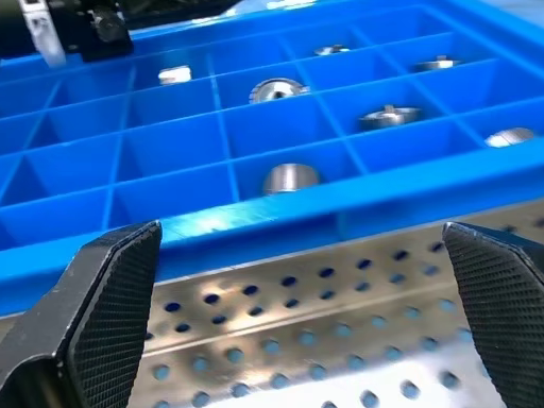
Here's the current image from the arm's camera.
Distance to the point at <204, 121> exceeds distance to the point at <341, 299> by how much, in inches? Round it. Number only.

2

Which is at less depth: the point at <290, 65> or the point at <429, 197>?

point at <429, 197>

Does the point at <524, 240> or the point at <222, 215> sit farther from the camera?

point at <222, 215>

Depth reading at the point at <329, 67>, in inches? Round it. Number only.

11

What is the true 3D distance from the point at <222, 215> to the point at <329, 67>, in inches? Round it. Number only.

7

